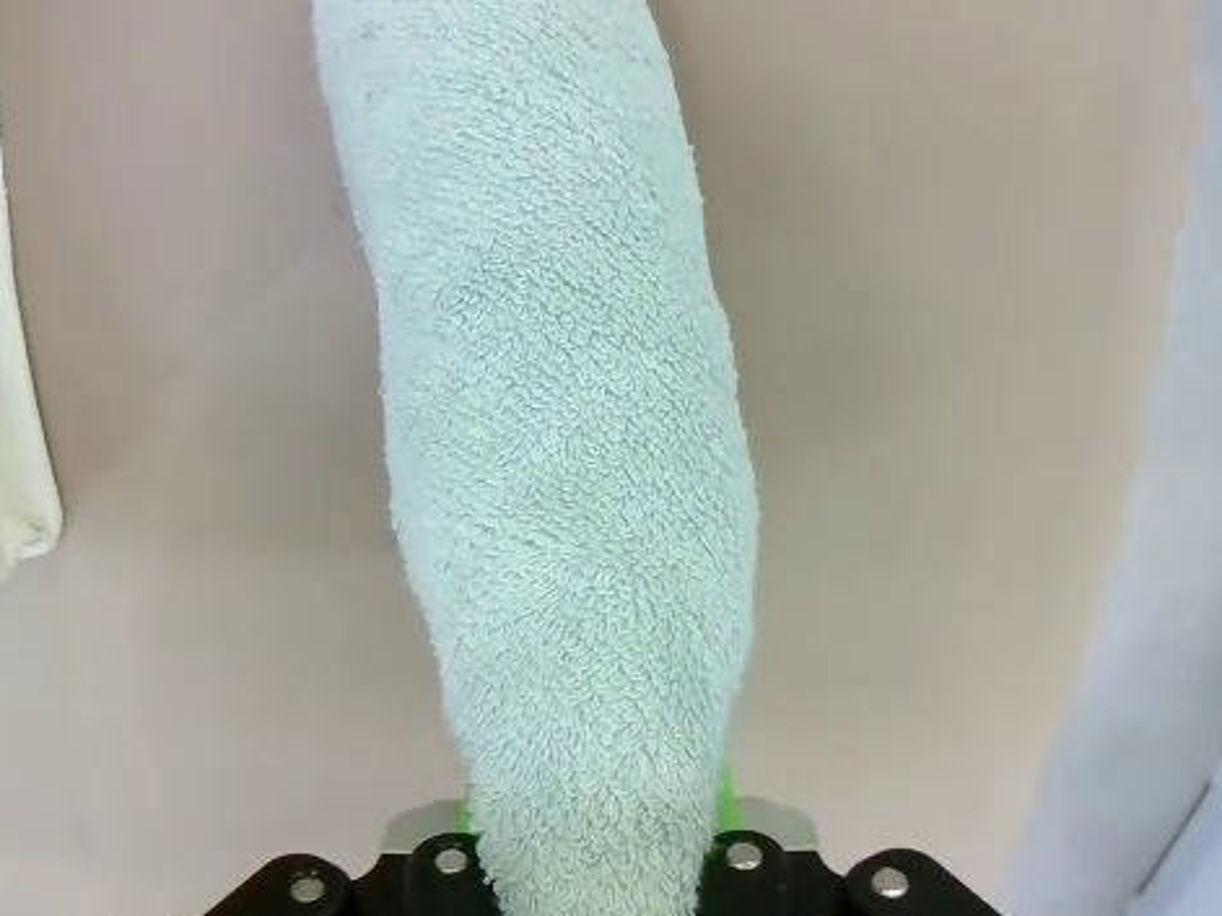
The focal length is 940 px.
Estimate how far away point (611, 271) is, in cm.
13.0
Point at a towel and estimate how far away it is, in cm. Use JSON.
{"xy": [569, 470], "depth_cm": 11.9}
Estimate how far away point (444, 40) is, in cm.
14.4
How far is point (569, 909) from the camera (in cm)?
9.7
